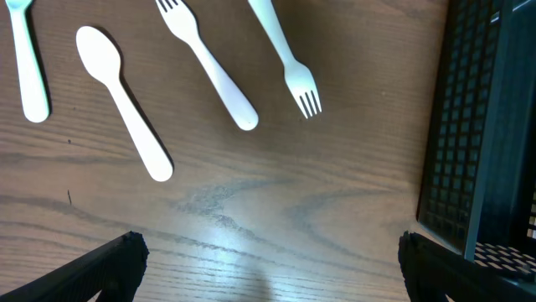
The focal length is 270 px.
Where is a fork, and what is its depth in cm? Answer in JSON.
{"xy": [298, 75], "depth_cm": 26.6}
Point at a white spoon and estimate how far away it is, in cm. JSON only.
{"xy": [99, 54], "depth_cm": 26.0}
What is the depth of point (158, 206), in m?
0.27
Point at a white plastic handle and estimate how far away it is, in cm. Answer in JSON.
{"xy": [157, 163], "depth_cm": 26.5}
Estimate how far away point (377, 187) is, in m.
0.28
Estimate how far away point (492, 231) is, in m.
0.28
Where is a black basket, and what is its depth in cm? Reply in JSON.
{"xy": [477, 204], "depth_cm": 19.8}
